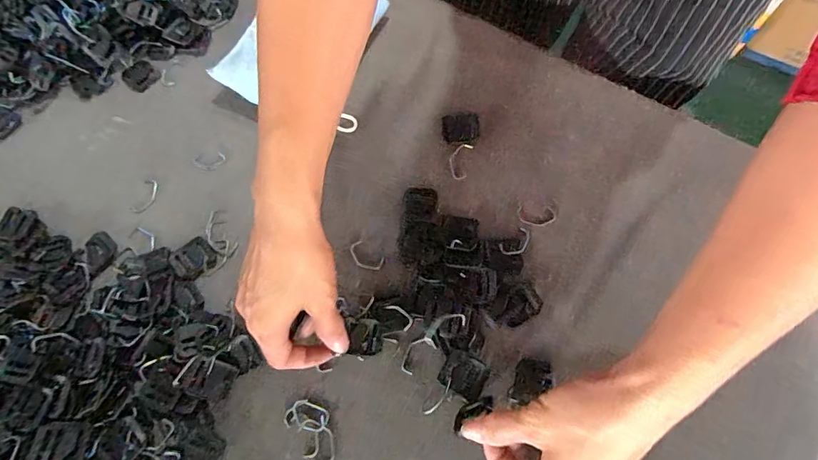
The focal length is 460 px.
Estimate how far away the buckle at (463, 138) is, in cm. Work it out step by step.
Edges: (460, 111), (460, 180)
Physical size: about 6.5 cm
Size in the image = 180 - 111 = 69 px
Depth = focal length * physical size / size in the image = 460 * 6.5 / 69 = 43.3 cm
